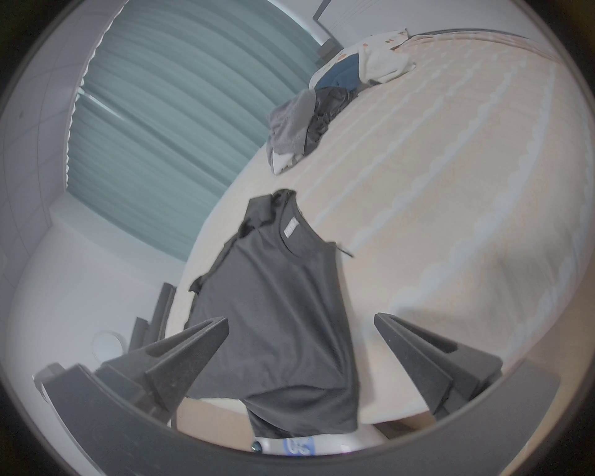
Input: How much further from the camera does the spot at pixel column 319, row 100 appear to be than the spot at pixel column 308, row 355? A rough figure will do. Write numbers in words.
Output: Two hundred nineteen millimetres
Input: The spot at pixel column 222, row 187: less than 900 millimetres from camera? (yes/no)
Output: No
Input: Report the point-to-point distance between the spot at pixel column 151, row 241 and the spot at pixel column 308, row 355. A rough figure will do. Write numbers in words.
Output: Two thousand nine hundred forty-four millimetres
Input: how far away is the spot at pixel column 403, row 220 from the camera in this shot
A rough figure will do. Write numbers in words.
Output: One hundred thirty-two millimetres
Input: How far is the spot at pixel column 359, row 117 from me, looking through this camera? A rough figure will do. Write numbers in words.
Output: Two hundred eighty-two millimetres
